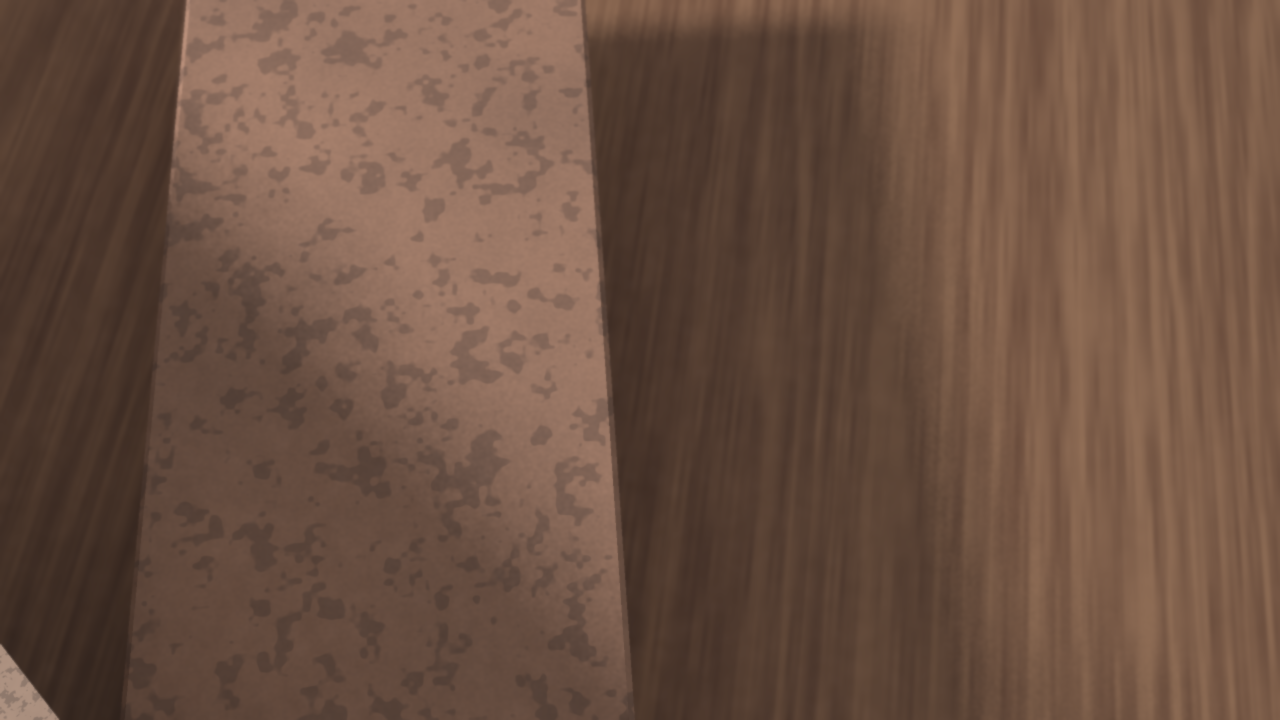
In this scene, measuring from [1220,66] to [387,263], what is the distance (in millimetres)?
165

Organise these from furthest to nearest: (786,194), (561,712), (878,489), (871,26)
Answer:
(871,26), (786,194), (878,489), (561,712)

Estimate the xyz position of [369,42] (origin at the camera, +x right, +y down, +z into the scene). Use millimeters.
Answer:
(-45, -52, 288)

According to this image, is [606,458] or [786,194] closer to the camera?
[606,458]

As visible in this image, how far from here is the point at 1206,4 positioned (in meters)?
0.336

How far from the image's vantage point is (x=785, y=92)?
0.323 m

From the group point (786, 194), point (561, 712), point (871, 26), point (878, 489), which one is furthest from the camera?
point (871, 26)

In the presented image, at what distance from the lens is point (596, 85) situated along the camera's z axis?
0.323 meters

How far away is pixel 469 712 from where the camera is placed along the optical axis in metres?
0.228

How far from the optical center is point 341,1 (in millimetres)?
293

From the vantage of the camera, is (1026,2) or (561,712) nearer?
(561,712)

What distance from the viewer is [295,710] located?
22.8cm

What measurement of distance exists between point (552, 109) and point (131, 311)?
0.080 m

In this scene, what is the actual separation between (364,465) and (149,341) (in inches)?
2.58

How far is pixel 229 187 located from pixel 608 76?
8.2 cm

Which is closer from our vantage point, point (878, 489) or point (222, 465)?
point (222, 465)

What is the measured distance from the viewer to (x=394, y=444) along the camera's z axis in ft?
0.815

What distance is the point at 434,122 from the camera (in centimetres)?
28.0

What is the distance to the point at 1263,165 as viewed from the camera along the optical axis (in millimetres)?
316

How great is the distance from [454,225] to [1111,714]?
12.3 centimetres

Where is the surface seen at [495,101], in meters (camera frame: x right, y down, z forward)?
(-0.023, -0.042, 0.282)

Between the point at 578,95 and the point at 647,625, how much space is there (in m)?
0.085

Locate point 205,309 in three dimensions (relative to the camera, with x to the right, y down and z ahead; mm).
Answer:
(-65, -7, 260)
